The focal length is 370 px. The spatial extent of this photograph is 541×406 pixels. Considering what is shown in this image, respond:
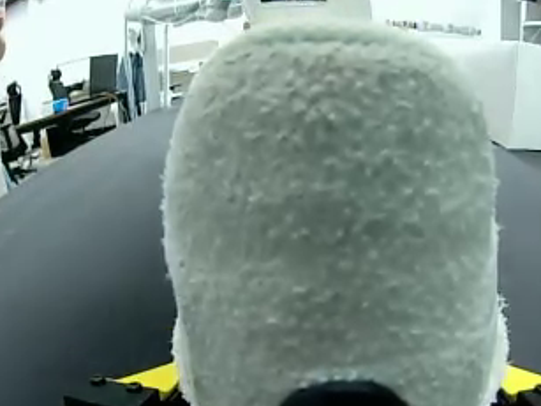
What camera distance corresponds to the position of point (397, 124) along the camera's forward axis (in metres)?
0.06

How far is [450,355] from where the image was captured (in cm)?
5.7

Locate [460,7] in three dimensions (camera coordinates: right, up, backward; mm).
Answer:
(2285, 2565, -3800)

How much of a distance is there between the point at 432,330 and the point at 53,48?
19.539 ft

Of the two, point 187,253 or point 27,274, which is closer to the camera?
point 187,253

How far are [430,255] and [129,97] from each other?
2331 millimetres

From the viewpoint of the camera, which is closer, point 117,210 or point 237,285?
point 237,285

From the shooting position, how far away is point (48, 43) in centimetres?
442.2

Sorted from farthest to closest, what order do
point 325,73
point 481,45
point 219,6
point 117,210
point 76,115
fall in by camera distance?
point 76,115 → point 219,6 → point 481,45 → point 117,210 → point 325,73

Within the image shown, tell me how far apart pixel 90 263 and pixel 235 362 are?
204 millimetres

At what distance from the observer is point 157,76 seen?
2.06 meters

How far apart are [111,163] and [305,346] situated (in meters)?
0.48

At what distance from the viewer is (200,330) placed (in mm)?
66

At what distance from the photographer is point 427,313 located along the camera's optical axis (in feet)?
0.19

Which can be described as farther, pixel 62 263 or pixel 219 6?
pixel 219 6

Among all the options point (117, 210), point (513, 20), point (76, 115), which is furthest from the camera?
point (513, 20)

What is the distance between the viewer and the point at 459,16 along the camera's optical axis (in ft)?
12.59

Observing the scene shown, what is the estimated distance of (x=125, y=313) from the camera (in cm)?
18.0

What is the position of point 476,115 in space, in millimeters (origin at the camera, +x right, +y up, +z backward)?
(36, 16, -57)

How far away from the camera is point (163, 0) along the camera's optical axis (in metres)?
1.69

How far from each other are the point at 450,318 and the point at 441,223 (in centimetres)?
1.8

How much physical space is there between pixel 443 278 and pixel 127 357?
0.14 m

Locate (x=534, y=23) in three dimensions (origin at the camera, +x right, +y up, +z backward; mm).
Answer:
(3128, 2345, -3338)
